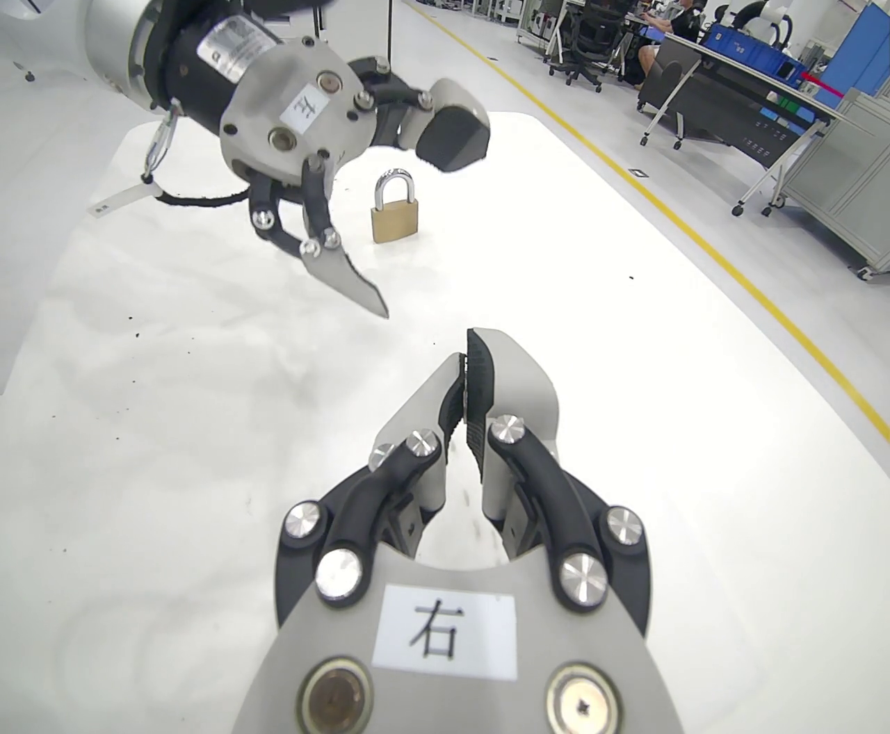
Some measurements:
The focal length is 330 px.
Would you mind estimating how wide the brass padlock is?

It's about 39 millimetres across.

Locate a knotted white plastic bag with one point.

I don't see a knotted white plastic bag.

